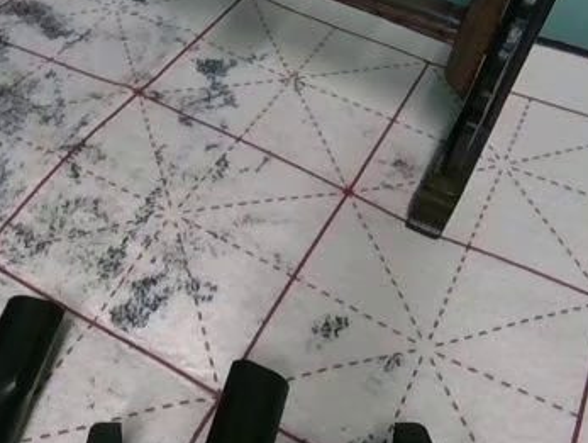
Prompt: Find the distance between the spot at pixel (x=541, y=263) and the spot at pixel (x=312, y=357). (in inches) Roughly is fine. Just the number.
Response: 4

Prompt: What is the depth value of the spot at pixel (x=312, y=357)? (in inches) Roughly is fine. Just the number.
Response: 8

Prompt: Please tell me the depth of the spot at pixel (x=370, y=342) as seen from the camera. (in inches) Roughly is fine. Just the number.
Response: 9

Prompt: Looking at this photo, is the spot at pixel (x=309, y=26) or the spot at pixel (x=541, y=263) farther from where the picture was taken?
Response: spot at pixel (x=309, y=26)

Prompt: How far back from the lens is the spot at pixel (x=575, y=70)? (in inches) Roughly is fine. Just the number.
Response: 13

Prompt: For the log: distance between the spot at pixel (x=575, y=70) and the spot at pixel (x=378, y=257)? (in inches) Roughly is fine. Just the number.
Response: 6

